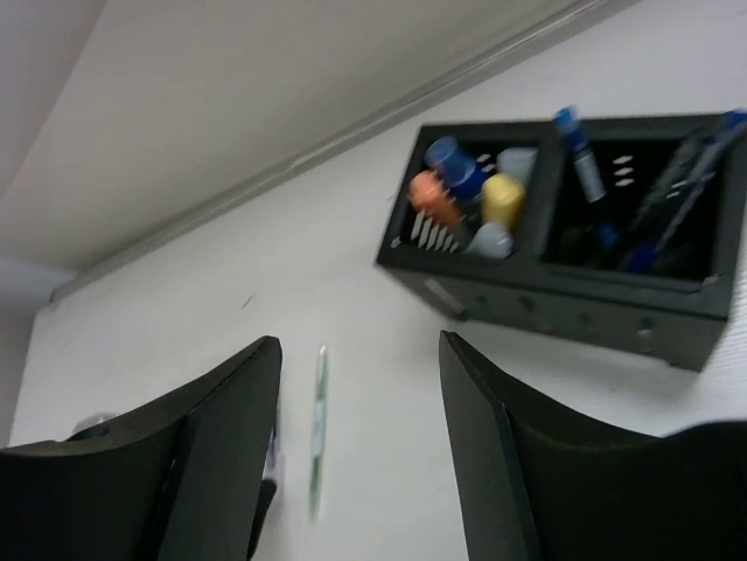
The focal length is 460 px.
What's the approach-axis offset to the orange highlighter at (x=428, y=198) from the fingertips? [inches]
5.5 in
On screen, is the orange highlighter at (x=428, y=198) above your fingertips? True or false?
true
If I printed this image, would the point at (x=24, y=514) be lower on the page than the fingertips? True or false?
true
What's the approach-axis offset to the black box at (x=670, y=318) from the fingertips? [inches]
1.7 in
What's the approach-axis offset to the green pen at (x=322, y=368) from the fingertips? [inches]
5.7 in
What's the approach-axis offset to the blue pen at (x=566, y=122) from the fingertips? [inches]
5.6 in
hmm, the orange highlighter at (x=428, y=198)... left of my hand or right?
right
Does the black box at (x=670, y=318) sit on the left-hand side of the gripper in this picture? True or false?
false
